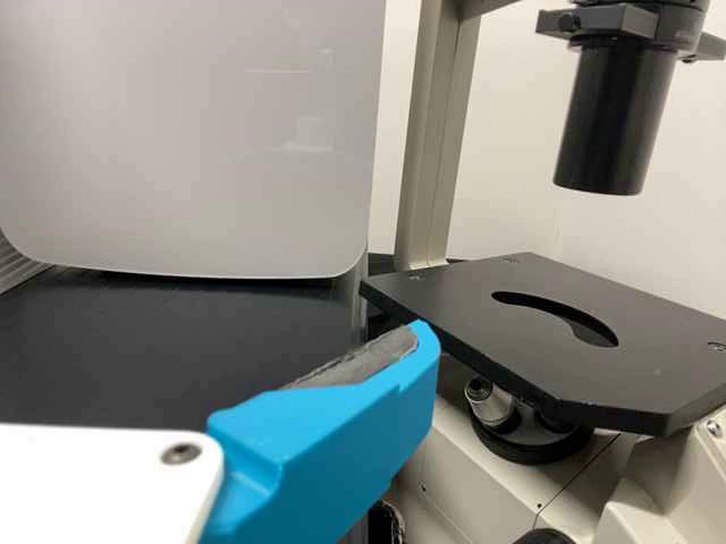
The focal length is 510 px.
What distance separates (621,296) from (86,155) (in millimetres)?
378

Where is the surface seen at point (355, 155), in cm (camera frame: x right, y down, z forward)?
(-0.5, -8.5, 37.4)

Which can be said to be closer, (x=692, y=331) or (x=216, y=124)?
(x=692, y=331)

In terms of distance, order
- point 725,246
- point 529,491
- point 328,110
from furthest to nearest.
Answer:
point 725,246
point 328,110
point 529,491

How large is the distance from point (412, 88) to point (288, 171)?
114 mm

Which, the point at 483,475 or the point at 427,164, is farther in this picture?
the point at 427,164

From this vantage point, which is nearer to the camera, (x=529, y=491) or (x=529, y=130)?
(x=529, y=491)

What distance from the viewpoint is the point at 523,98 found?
732 millimetres

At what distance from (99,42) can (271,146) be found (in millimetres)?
129

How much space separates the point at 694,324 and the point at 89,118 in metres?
0.40

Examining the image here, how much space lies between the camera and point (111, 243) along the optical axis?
1.351ft

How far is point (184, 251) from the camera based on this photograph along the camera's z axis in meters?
0.41

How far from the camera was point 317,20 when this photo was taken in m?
0.33

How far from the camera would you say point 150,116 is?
1.198 feet

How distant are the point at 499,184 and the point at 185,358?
1.918ft

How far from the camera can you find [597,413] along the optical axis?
0.19m

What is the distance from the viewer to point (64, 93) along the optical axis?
0.36 m

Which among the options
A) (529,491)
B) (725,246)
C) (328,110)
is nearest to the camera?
(529,491)

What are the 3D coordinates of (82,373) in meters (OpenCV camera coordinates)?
(-0.168, 0.061, 0.308)

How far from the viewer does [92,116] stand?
1.200ft

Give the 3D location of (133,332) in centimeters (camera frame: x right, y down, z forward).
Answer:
(-15.8, 4.2, 35.5)

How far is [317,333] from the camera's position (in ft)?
1.19

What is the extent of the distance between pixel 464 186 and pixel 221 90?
1.614 feet
